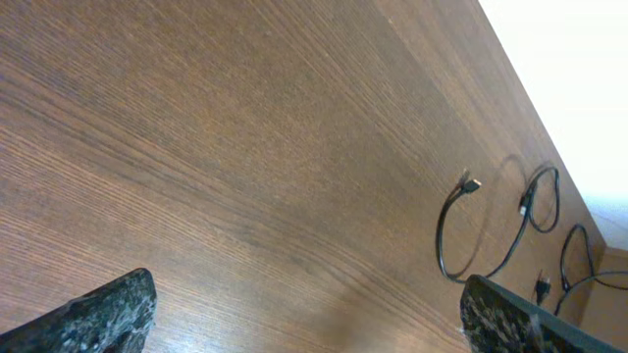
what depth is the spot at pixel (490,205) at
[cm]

roughly 50.5 centimeters

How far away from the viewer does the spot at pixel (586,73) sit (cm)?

roughly 44.6 centimeters

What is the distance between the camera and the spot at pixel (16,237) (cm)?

roughly 20.2 centimeters

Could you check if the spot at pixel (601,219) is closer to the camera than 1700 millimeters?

yes

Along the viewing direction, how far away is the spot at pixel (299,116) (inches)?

roughly 12.0 inches

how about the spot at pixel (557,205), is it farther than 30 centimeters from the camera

yes

